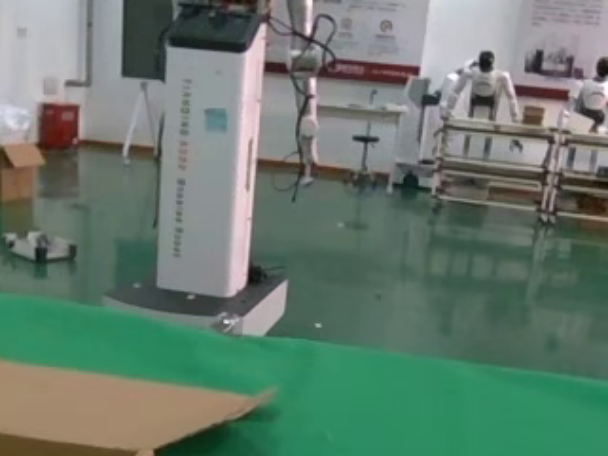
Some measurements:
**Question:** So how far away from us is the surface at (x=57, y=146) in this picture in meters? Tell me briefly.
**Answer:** The surface at (x=57, y=146) sits 7.05 m from the camera.

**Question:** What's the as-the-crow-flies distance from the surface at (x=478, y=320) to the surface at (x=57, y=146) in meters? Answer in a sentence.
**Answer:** From the surface at (x=478, y=320) to the surface at (x=57, y=146) it is 4.84 m.

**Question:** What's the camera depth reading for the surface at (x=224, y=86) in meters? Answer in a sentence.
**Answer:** The picture puts the surface at (x=224, y=86) at a depth of 2.50 m.

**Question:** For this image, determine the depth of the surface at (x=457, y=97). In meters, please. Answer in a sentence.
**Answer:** The surface at (x=457, y=97) lies at roughly 6.26 m from the camera.

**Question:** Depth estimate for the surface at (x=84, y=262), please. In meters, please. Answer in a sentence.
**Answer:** The z-distance from the camera to the surface at (x=84, y=262) is 3.93 m.

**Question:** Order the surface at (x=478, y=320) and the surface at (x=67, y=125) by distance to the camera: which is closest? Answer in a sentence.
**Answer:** In the depth comparison of the surface at (x=478, y=320) and the surface at (x=67, y=125), the closer one is the surface at (x=478, y=320).

